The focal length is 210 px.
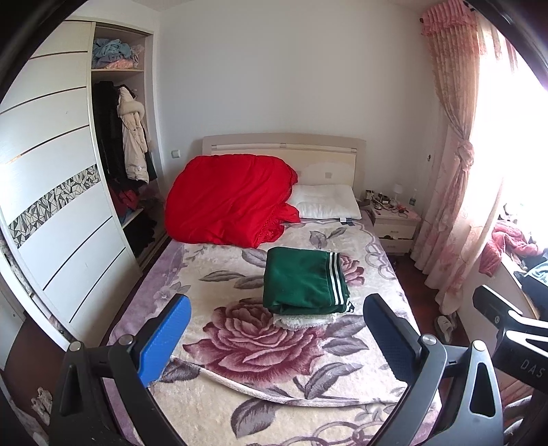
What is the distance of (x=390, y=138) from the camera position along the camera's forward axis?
1.472 m

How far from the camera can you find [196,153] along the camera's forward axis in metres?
1.612

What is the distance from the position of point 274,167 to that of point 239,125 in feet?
1.585

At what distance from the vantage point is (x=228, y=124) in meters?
1.483

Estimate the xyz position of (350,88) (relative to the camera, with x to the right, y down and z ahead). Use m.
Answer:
(0.583, -1.110, 1.284)

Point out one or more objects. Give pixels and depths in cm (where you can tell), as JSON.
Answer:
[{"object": "open wardrobe", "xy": [119, 154]}, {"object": "nightstand", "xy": [393, 219], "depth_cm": 158.3}, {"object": "floral bed", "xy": [239, 395], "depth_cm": 47.1}, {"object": "red quilt", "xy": [229, 199]}, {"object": "folded white garment", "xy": [301, 322]}]

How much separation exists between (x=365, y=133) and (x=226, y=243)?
1.373 m

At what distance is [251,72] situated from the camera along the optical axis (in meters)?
1.253

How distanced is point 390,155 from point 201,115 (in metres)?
1.639

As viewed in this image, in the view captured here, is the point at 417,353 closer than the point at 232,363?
Yes

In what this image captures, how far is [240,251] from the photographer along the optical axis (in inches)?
42.13

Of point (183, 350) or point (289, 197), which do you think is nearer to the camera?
point (183, 350)

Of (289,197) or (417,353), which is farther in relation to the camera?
(289,197)

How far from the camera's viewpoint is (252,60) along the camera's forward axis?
3.921ft

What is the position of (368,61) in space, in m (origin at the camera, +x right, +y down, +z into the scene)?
(0.726, -1.334, 1.124)

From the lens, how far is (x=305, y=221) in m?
1.360

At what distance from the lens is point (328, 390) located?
0.482m

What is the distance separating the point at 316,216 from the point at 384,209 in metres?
0.734
